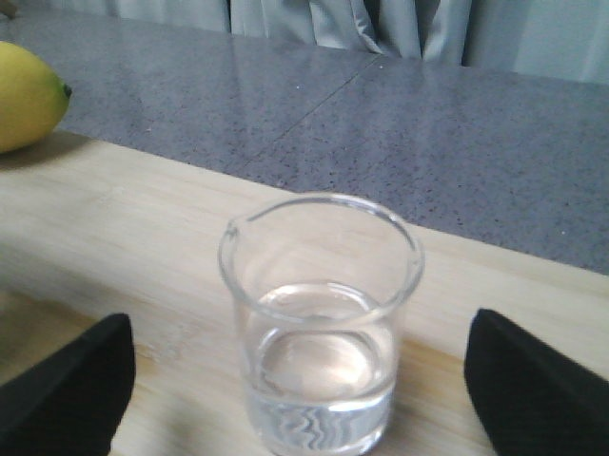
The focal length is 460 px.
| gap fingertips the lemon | 23.0cm |
